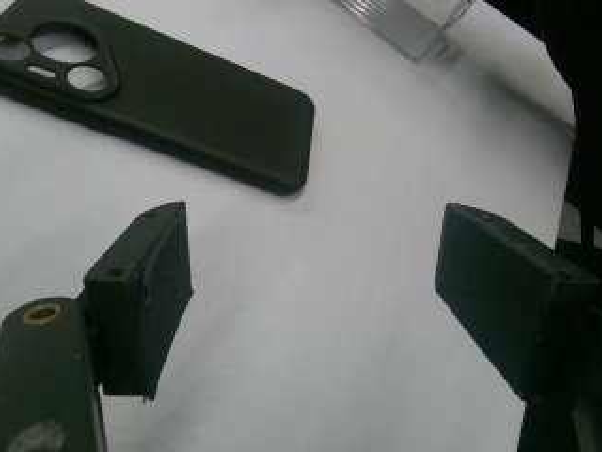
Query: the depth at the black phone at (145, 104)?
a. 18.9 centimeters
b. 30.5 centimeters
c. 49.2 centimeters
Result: a.
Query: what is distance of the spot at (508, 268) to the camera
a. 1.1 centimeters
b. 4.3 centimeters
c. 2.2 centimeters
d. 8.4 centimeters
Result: d.
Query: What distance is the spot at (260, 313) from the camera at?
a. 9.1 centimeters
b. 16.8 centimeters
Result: b.
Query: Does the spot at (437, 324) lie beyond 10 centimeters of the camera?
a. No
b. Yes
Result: b.
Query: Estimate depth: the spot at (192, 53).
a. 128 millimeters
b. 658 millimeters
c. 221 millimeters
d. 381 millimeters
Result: c.
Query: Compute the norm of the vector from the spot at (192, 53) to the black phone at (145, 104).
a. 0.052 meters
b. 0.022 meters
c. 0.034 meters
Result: a.
